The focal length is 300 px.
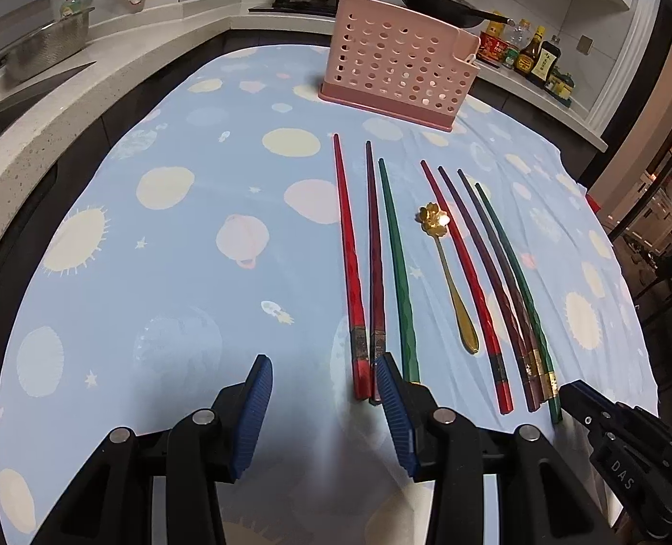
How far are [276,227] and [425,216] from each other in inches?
4.40

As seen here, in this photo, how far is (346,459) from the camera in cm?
12.2

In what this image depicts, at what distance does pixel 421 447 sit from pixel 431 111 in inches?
15.04

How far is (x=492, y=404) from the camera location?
0.494 ft

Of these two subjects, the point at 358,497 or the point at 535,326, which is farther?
the point at 535,326

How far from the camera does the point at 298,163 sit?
23.7 centimetres

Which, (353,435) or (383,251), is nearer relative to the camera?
(353,435)

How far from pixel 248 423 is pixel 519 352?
18.5 centimetres

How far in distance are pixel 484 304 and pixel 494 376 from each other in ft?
0.167

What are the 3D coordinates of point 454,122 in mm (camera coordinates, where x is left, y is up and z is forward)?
(-180, 226, 378)

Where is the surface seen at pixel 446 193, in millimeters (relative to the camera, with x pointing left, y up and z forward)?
(-104, 74, 257)

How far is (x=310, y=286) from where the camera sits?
0.173 metres

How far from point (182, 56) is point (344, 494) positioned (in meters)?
0.608

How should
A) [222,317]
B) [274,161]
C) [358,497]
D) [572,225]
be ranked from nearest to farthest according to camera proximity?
[358,497], [222,317], [274,161], [572,225]

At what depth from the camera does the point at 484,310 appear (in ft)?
0.609

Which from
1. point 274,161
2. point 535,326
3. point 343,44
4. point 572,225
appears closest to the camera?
point 535,326

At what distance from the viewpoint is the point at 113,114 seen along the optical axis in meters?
0.251

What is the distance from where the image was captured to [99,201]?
17.9cm

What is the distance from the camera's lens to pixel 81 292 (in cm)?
13.7

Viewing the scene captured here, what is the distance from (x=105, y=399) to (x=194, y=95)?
34.0 centimetres

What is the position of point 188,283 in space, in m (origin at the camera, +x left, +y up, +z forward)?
(0.086, -0.006, 0.158)

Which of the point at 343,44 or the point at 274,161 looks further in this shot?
the point at 343,44

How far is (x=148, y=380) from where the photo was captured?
4.82 inches
